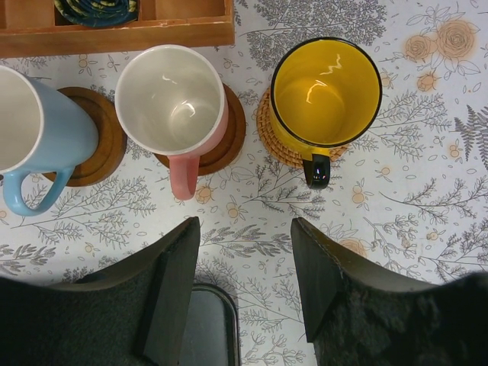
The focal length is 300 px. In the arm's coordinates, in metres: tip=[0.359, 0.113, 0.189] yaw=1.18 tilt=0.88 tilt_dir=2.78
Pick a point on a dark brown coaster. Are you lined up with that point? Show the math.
Dark brown coaster: pixel (223, 155)
Going straight down, the gripper lands at: (252, 204)
Gap right in the picture ≈ -0.032 m
Gap up in the picture ≈ 0.052 m
Picture right, in the arm's axes = (cos(yaw), sin(yaw)) = (cos(1.18), sin(1.18)) = (0.381, 0.925)
Picture up, in the arm's axes = (-sin(yaw), cos(yaw)) = (-0.925, 0.381)
Move = gap right × picture right + gap up × picture up = -0.032 × (0.381, 0.925) + 0.052 × (-0.925, 0.381) = (-0.060, -0.010) m
Goal = tip + move = (0.359, 0.113) + (-0.060, -0.010) = (0.299, 0.103) m
Length of the move = √((-0.060)² + (-0.010)²) = 0.061 m
Lined up (within 0.02 m)? 0.061 ≥ 0.02, so no
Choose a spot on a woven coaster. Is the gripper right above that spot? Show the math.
Woven coaster: pixel (288, 156)
Going straight down, the gripper lands at: (252, 204)
Gap right in the picture ≈ 0.038 m
Gap up in the picture ≈ 0.051 m
Picture right, in the arm's axes = (cos(yaw), sin(yaw)) = (cos(1.18), sin(1.18)) = (0.381, 0.925)
Picture up, in the arm's axes = (-sin(yaw), cos(yaw)) = (-0.925, 0.381)
Move = gap right × picture right + gap up × picture up = 0.038 × (0.381, 0.925) + 0.051 × (-0.925, 0.381) = (-0.033, 0.055) m
Goal = tip + move = (0.359, 0.113) + (-0.033, 0.055) = (0.326, 0.168) m
Length of the move = √((-0.033)² + 0.055²) = 0.064 m
Lined up (within 0.02 m)? 0.064 ≥ 0.02, so no
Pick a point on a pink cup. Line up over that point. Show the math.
Pink cup: pixel (171, 107)
Going straight down, the gripper lands at: (252, 204)
Gap right in the picture ≈ -0.084 m
Gap up in the picture ≈ 0.102 m
Picture right, in the arm's axes = (cos(yaw), sin(yaw)) = (cos(1.18), sin(1.18)) = (0.381, 0.925)
Picture up, in the arm's axes = (-sin(yaw), cos(yaw)) = (-0.925, 0.381)
Move = gap right × picture right + gap up × picture up = -0.084 × (0.381, 0.925) + 0.102 × (-0.925, 0.381) = (-0.126, -0.039) m
Goal = tip + move = (0.359, 0.113) + (-0.126, -0.039) = (0.233, 0.074) m
Length of the move = √((-0.126)² + (-0.039)²) = 0.132 m
Already lined up (within 0.02 m)? 0.132 ≥ 0.02, so no
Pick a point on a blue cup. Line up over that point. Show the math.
Blue cup: pixel (48, 135)
Going straight down, the gripper lands at: (252, 204)
Gap right in the picture ≈ -0.156 m
Gap up in the picture ≈ 0.058 m
Picture right, in the arm's axes = (cos(yaw), sin(yaw)) = (cos(1.18), sin(1.18)) = (0.381, 0.925)
Picture up, in the arm's axes = (-sin(yaw), cos(yaw)) = (-0.925, 0.381)
Move = gap right × picture right + gap up × picture up = -0.156 × (0.381, 0.925) + 0.058 × (-0.925, 0.381) = (-0.113, -0.122) m
Goal = tip + move = (0.359, 0.113) + (-0.113, -0.122) = (0.246, -0.009) m
Length of the move = √((-0.113)² + (-0.122)²) = 0.166 m
Already lined up (within 0.02 m)? 0.166 ≥ 0.02, so no
